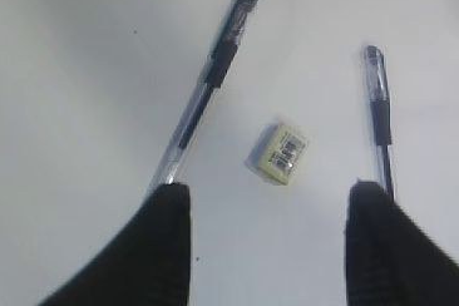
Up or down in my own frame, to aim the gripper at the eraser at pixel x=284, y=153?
Down.
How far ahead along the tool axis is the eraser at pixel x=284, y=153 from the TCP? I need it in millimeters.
About 226 mm.
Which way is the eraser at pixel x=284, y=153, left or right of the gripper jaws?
Right.
